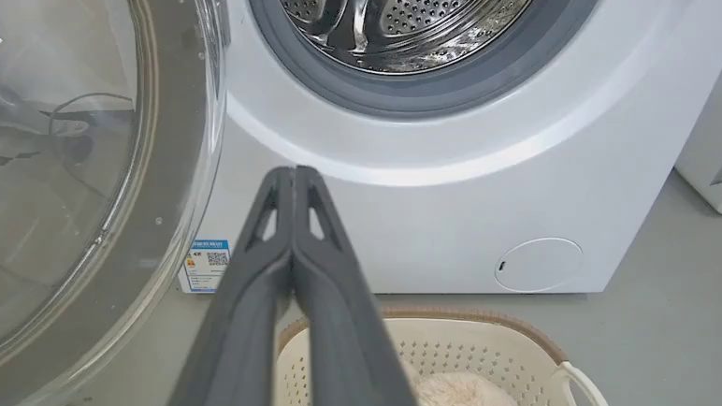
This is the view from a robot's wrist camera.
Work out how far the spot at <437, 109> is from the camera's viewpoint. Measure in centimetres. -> 51 centimetres
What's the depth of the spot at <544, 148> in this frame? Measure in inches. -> 21 inches
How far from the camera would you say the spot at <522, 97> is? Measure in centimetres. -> 51 centimetres
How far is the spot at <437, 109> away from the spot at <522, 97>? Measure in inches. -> 4 inches
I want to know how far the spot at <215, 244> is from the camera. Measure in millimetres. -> 599 millimetres
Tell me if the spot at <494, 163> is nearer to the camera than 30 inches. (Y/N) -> Y
